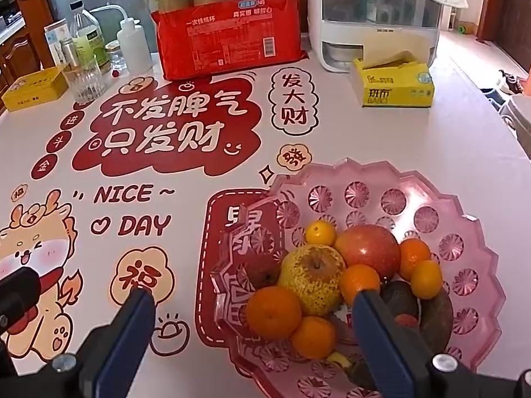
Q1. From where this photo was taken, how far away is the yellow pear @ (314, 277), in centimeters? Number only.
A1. 29.2

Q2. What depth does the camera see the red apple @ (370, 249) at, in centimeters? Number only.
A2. 31.0

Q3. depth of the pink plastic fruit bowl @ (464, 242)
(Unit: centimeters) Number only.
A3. 30.9

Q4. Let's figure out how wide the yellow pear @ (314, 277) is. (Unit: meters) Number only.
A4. 0.055

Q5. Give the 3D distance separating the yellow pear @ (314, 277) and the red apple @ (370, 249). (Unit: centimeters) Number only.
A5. 6.3

